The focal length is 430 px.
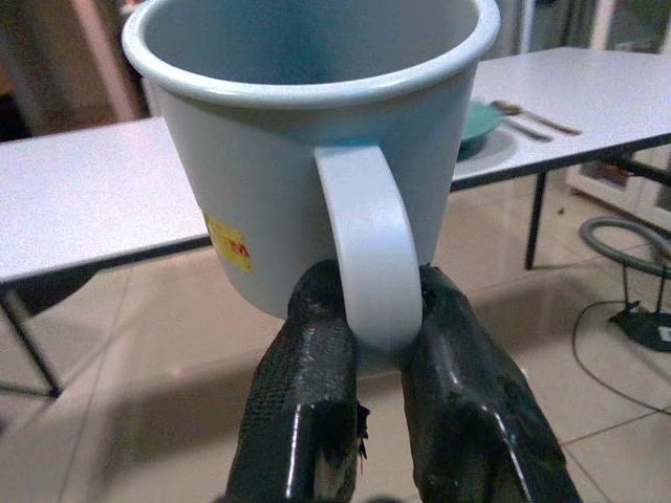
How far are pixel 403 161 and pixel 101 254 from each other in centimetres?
40.1

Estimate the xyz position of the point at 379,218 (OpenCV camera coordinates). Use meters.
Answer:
(0.006, -0.005, 0.066)

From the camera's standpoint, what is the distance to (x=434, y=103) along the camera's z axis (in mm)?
80

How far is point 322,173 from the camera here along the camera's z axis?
2.85 inches

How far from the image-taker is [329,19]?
0.412ft

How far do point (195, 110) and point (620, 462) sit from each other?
100.2 centimetres

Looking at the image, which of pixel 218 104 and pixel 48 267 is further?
pixel 48 267

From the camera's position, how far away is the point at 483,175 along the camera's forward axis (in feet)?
1.50

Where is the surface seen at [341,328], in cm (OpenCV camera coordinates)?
(0.0, 1.2, 6.7)

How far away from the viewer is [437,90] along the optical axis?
0.256 feet

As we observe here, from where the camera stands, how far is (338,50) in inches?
5.14

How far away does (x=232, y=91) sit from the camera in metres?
0.07

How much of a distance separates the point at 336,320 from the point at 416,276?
0.048 ft

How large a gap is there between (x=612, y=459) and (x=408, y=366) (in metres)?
0.96

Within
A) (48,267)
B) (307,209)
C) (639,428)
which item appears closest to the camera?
(307,209)

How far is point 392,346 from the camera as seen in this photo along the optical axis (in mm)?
68

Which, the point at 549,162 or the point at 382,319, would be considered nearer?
the point at 382,319

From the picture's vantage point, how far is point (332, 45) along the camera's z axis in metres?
0.13

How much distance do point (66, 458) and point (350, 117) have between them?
113.5 cm

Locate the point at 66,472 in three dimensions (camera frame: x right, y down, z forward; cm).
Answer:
(-57.5, 46.5, 89.3)

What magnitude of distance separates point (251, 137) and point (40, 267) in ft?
1.37

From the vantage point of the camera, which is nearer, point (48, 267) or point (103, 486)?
point (48, 267)

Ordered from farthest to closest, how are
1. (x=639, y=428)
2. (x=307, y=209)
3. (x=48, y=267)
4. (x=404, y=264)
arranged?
(x=639, y=428)
(x=48, y=267)
(x=307, y=209)
(x=404, y=264)
